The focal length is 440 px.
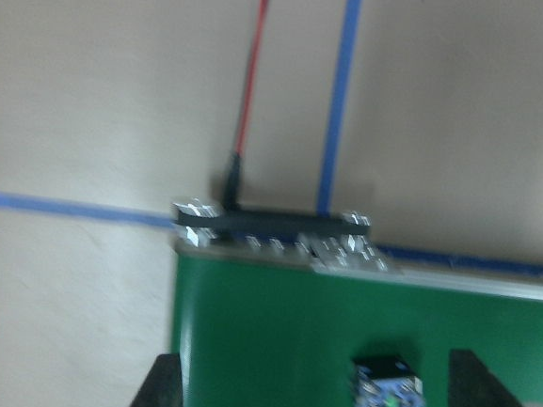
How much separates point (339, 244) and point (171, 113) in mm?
151

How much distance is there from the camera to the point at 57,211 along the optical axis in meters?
0.321

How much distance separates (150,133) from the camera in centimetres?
31.5

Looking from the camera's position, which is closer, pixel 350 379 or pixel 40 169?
pixel 350 379

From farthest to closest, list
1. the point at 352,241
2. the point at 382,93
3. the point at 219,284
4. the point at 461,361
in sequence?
the point at 382,93 > the point at 352,241 > the point at 219,284 > the point at 461,361

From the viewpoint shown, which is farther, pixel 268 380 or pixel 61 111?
pixel 61 111

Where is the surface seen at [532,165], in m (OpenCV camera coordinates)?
(0.203, -0.029, 0.337)

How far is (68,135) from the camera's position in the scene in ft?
1.024

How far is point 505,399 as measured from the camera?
0.111 meters

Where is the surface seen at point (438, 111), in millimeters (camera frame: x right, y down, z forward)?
(124, -69, 325)

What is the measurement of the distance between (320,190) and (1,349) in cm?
27.3

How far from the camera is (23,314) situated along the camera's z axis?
0.333 meters

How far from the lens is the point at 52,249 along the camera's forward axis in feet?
1.068

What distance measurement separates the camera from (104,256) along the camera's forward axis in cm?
32.9

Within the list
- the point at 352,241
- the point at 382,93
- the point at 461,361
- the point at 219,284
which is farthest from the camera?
the point at 382,93

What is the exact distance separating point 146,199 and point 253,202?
0.259 ft

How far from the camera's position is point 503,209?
1.121 feet

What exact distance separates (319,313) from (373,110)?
0.154 meters

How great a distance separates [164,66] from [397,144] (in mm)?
179

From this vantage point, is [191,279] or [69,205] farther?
[69,205]

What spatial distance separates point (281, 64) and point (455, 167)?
0.502ft

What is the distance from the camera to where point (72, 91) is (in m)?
0.307

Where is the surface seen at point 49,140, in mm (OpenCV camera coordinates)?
(-158, -45, 312)
